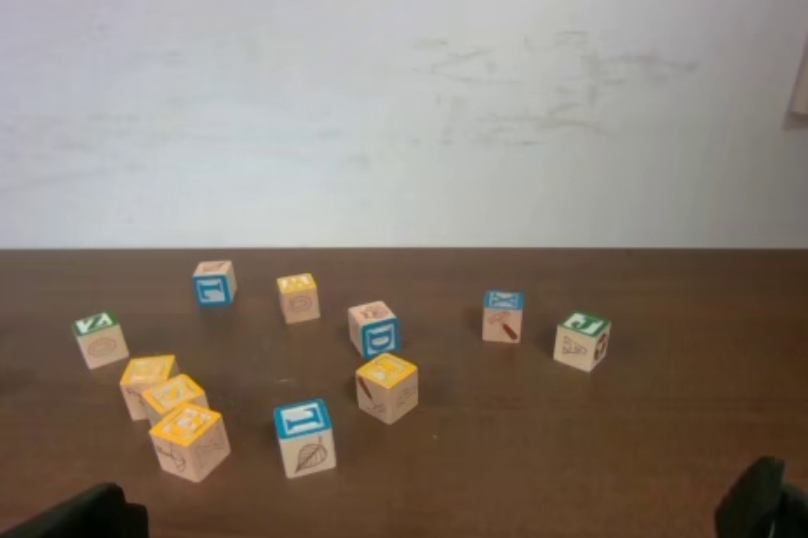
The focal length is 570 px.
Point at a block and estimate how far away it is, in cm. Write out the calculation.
Pixel: (190, 432)
Endpoints: (162, 469), (218, 413)
Size in the image = √((218 − 162)² + (469 − 413)²) = 79 px
Physical size ≈ 4.8 cm
Distance from the camera = focal length × physical size ÷ size in the image = 570 × 4.8 ÷ 79 = 34.6 cm
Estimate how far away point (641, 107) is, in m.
0.545
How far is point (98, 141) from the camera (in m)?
0.586
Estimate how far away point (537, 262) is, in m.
0.586
